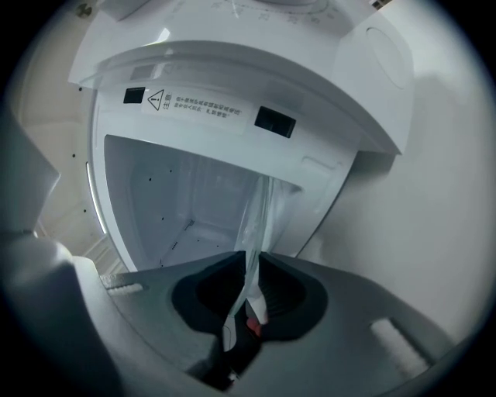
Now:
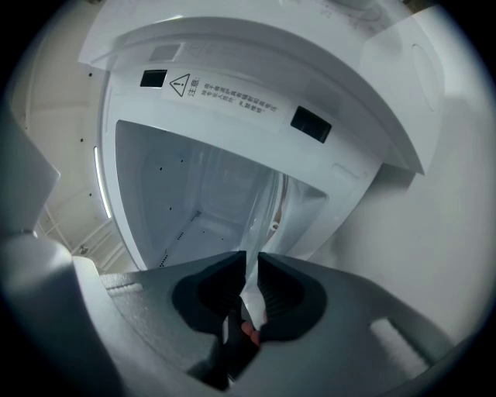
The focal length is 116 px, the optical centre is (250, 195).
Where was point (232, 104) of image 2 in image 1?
[200, 112]
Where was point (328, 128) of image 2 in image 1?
[293, 123]
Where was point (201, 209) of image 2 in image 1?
[194, 218]
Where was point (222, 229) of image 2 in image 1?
[217, 236]
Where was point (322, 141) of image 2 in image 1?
[288, 136]
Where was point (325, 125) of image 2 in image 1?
[290, 121]
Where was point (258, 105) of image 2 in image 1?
[223, 111]
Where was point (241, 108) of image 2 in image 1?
[208, 115]
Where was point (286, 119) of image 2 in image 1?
[250, 119]
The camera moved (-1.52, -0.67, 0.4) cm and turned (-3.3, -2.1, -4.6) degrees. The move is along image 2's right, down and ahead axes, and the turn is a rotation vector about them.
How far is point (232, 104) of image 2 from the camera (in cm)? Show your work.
Match in image 1: (200, 112)
Lens distortion: too large to triangulate
Estimated depth ≈ 5.8 cm
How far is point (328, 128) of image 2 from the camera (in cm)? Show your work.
Match in image 1: (293, 123)
Lens distortion: too large to triangulate
Estimated depth ≈ 6.0 cm
